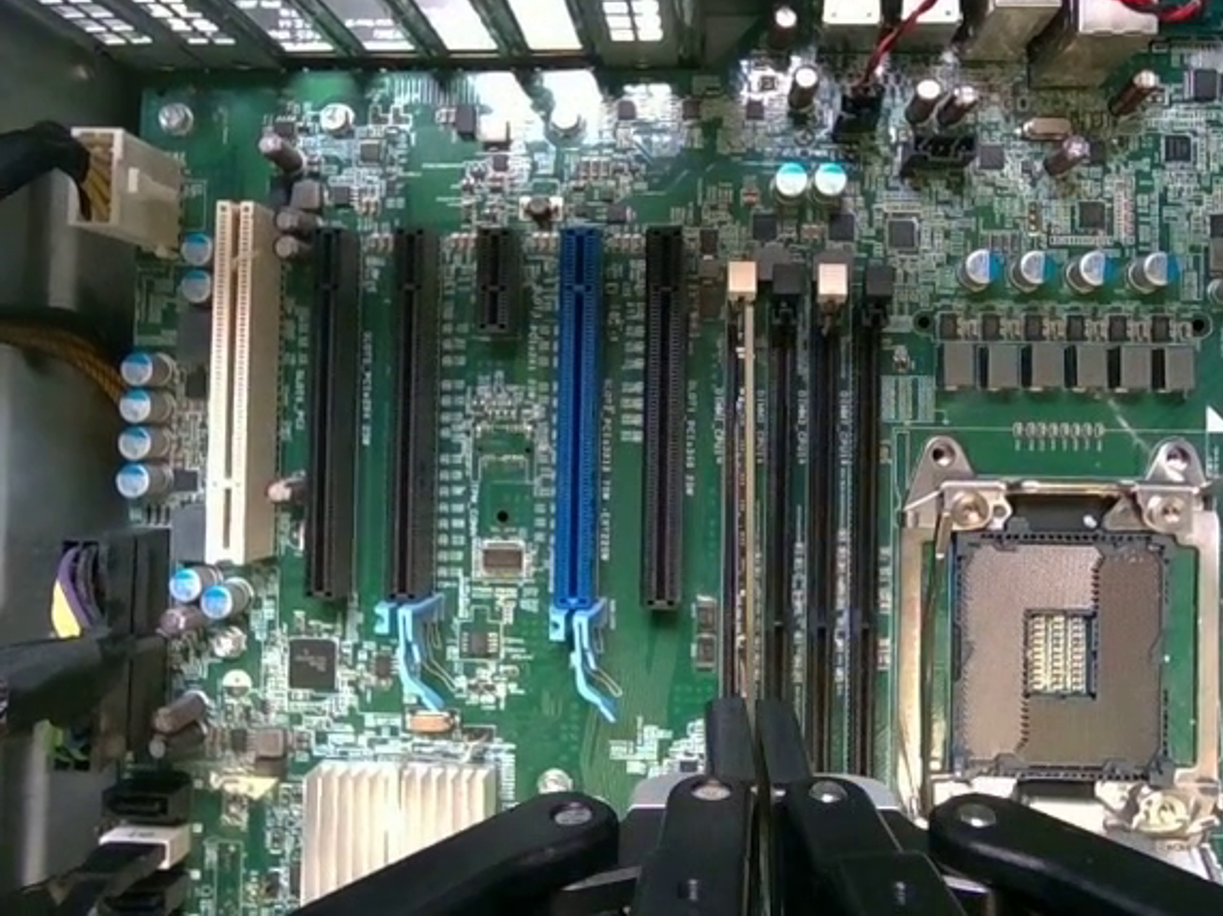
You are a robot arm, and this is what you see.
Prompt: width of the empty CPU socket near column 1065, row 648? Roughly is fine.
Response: about 5 cm

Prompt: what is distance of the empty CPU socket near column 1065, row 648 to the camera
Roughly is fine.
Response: about 20 cm

